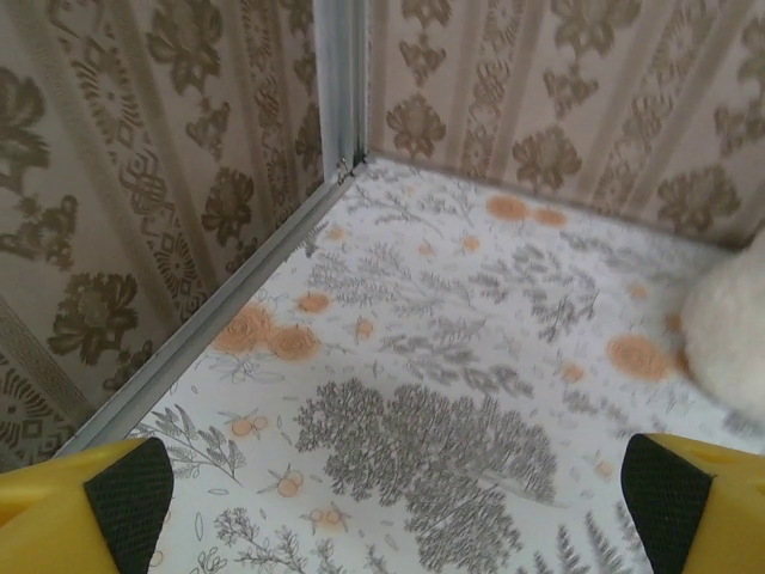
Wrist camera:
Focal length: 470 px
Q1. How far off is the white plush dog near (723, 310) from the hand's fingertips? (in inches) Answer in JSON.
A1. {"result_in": 10.7}

